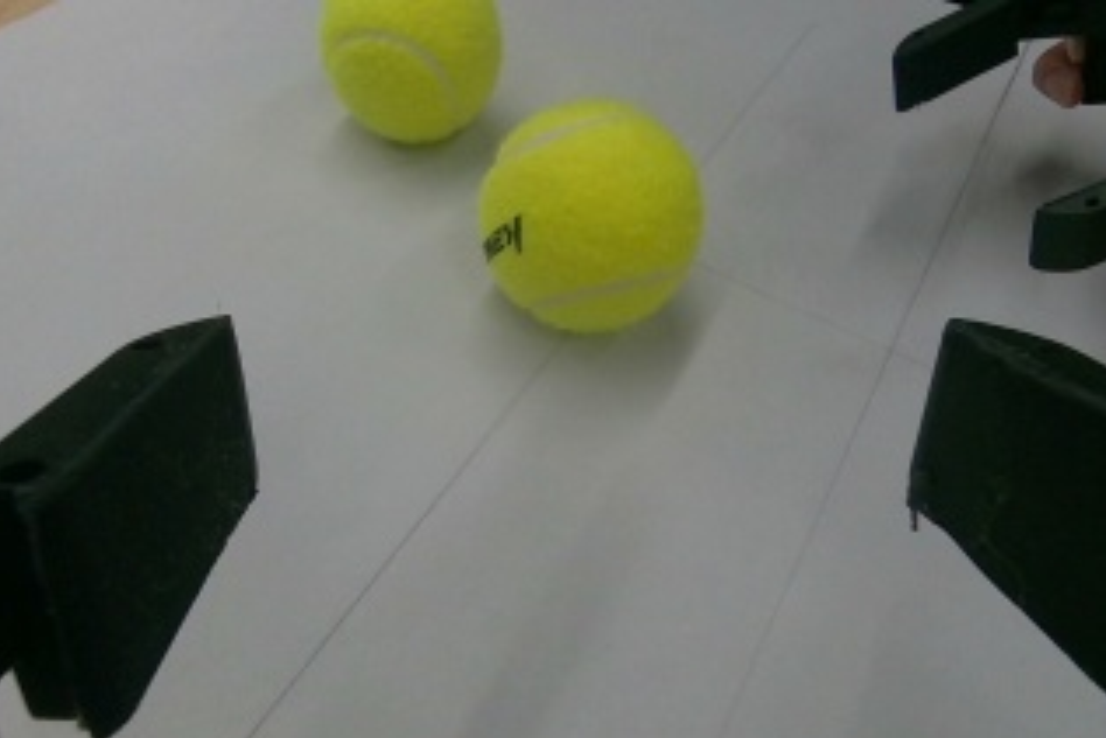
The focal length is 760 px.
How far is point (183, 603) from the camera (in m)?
0.082
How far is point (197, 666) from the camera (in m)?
0.178
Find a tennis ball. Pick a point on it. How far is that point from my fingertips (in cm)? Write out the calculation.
Where the fingertips would meet: pixel (568, 386), depth ≈ 10.8 cm
Tennis ball: pixel (589, 194), depth ≈ 19.8 cm
Forward = object depth − fingertip depth = 19.8 − 10.8 = 9.0 cm
Right of the fingertips ≈ 1.0 cm
Down from the fingertips ≈ -5.4 cm
Total distance = √(forward² + right² + down²) = √(9.0² + 1.0² + (-5.4)²) = 10.5 cm
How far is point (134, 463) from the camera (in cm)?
7.4
